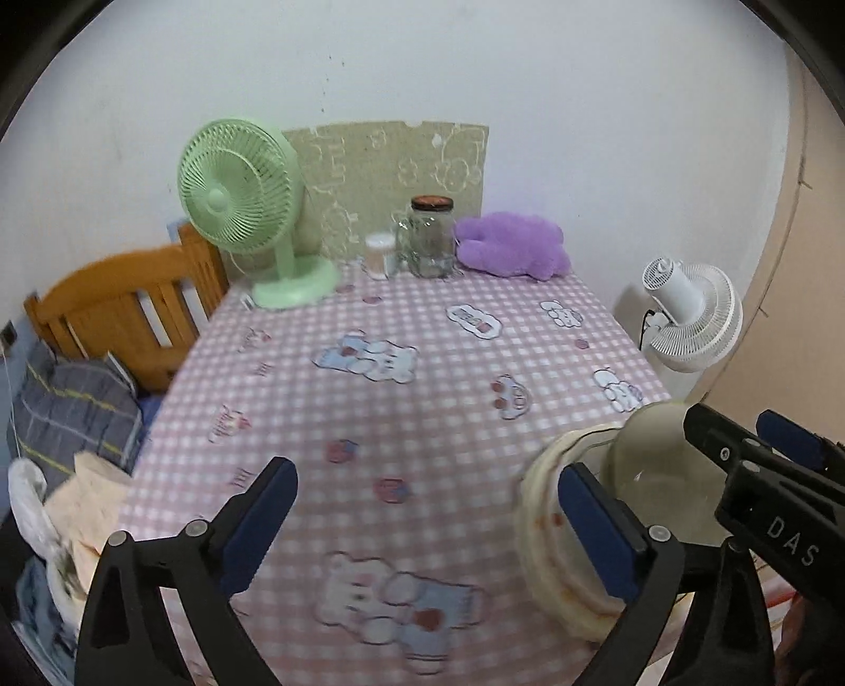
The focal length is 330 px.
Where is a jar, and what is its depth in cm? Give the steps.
Location: (432, 238)
Edge pixels: (395, 238), (454, 235)
Span in the image = √((454 - 395)² + (238 - 235)²) = 59 px
Physical span ≈ 10.0 cm
Distance = focal length × physical span / span in the image = 330 × 10.0 / 59 = 55.9 cm
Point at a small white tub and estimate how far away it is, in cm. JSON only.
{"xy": [381, 256], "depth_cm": 52.8}
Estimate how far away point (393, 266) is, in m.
0.552
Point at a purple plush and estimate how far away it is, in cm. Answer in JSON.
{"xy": [513, 246], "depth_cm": 54.7}
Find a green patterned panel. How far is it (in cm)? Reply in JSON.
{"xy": [391, 164], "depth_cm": 50.8}
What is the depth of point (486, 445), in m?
0.317
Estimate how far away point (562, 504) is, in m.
0.106
